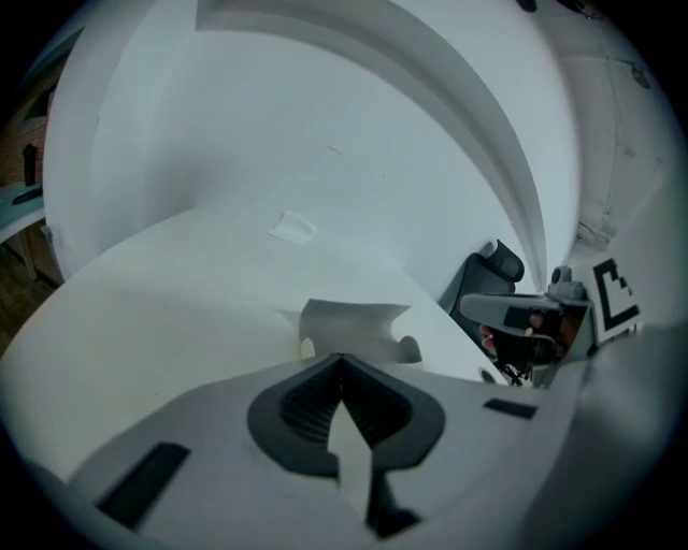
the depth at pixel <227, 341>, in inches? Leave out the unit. 5.6
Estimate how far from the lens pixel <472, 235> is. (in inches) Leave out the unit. 27.9
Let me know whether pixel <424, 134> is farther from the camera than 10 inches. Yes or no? yes
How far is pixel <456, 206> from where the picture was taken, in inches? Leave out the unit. 23.3
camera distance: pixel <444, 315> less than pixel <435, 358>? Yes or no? no
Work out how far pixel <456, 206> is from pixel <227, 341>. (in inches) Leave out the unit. 33.1
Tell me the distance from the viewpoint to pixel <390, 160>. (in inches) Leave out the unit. 17.4
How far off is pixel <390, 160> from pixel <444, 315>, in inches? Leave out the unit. 20.1
